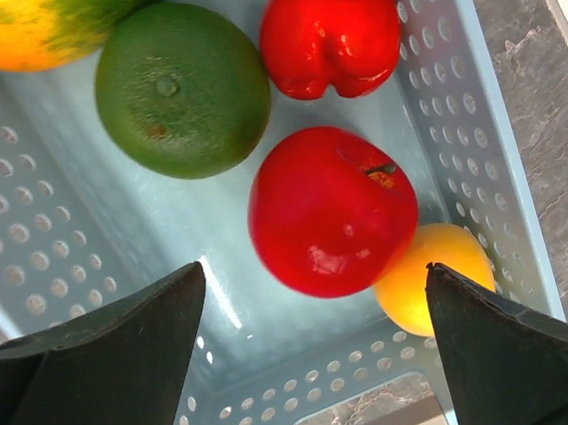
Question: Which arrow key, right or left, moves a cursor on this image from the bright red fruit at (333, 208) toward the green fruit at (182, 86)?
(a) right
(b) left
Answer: b

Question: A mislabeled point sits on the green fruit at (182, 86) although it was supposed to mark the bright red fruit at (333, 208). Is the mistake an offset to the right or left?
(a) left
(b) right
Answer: a

